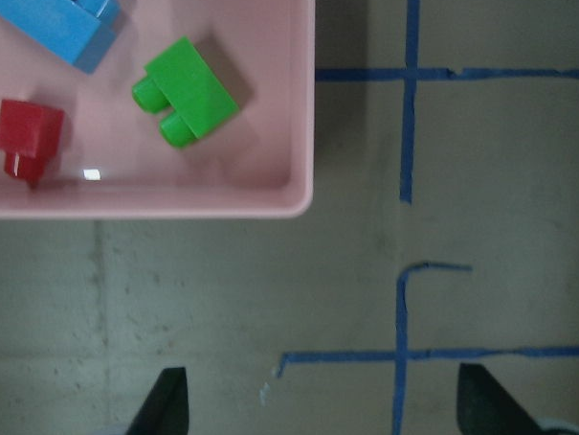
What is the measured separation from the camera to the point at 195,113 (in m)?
0.319

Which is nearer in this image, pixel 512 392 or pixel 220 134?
pixel 220 134

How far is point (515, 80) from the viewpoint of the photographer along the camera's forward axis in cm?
36.3

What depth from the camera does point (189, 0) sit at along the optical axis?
34.2cm

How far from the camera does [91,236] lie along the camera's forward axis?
366 mm

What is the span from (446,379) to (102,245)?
31.8cm

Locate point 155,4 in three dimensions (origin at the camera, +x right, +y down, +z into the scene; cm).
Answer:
(-10.3, -16.4, 34.2)

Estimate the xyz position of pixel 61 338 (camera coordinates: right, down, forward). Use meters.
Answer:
(-0.193, 0.103, 0.377)

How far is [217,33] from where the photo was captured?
0.346m

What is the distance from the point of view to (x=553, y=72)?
36.3cm

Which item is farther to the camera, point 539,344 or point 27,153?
point 539,344

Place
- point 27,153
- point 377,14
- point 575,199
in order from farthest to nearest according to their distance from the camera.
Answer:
point 575,199, point 377,14, point 27,153

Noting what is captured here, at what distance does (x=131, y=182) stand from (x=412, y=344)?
0.275m

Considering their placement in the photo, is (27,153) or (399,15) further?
(399,15)

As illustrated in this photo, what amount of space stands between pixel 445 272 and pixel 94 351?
307mm

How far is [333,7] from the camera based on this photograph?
1.146ft

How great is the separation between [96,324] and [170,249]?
0.091m

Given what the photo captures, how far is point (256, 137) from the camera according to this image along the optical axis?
0.357 meters

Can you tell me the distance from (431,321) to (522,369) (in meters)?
0.095

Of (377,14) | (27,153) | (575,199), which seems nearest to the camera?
(27,153)

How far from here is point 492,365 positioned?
394 millimetres

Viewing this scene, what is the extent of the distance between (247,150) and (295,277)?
0.113m

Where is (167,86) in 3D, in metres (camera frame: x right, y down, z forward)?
(-0.087, -0.093, 0.316)
